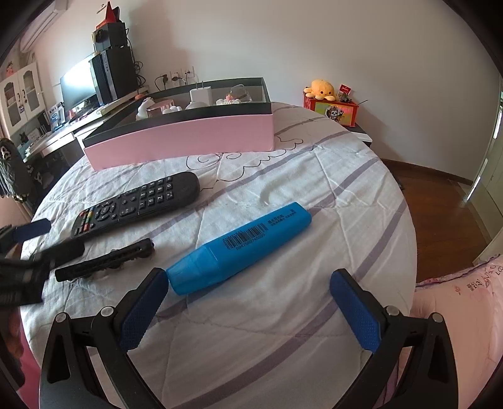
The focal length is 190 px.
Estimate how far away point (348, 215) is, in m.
0.141
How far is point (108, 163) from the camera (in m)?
0.229
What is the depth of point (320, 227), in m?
0.135
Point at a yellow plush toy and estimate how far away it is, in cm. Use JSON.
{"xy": [322, 90], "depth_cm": 89.7}
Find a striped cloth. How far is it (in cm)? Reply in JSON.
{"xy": [266, 338], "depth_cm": 8.7}
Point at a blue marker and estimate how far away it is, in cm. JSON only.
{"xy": [228, 254], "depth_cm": 10.9}
